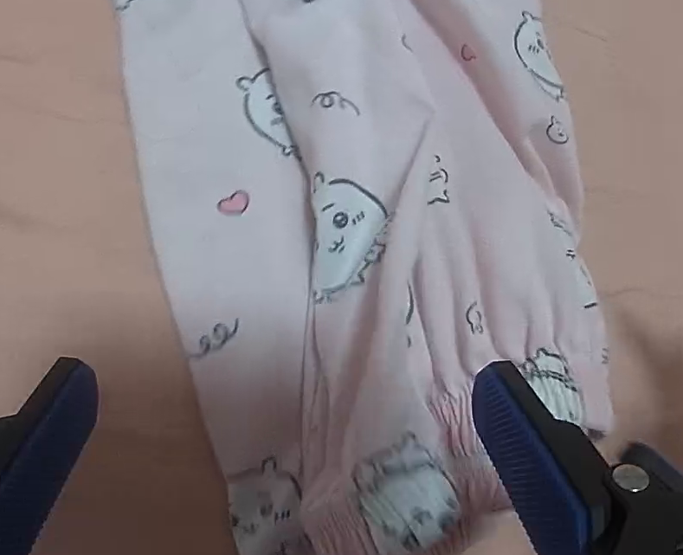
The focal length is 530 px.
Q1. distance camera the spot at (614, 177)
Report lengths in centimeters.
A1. 24.9

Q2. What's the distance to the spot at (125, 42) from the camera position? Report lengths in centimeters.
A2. 16.0

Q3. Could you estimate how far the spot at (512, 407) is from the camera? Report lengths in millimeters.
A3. 96

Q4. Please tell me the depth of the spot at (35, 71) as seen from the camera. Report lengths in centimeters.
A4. 15.0

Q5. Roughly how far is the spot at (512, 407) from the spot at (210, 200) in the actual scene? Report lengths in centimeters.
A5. 11.1

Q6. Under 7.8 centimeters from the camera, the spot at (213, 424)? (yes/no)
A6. No

